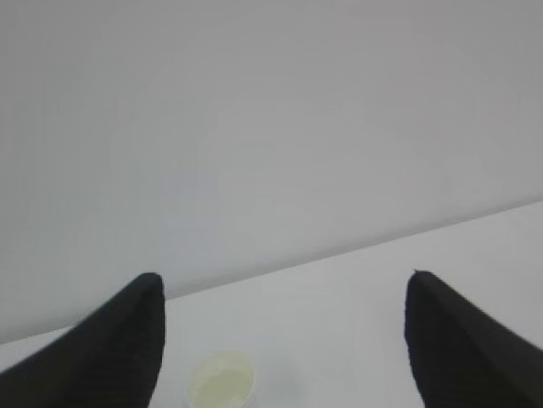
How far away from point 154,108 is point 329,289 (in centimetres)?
34.0

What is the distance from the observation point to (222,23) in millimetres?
509

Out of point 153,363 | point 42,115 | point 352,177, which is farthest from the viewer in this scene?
point 352,177

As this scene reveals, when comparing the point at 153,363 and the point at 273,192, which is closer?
the point at 153,363

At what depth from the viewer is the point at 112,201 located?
58.9 centimetres

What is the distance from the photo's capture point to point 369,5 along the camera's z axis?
1.775 feet

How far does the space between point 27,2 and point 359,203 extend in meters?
0.494

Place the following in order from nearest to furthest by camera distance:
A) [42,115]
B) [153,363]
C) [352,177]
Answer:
[153,363]
[42,115]
[352,177]

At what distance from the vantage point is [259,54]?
53.7 cm

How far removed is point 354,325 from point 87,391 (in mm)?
534

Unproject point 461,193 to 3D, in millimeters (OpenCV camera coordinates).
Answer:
(309, -17, 734)

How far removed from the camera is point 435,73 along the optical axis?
61.0cm

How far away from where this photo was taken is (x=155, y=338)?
0.346 ft

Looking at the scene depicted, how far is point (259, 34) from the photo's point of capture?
1.724 ft

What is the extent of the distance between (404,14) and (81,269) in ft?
1.786

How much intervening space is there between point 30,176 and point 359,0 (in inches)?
17.62

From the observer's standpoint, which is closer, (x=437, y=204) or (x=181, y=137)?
(x=181, y=137)

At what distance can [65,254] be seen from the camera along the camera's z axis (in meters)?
0.617

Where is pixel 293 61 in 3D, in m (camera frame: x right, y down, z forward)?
(0.027, -0.176, 0.552)

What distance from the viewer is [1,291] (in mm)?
625

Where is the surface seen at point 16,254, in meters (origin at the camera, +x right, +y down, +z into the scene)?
(-0.334, 0.065, 0.601)

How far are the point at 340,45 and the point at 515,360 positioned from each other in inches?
20.98
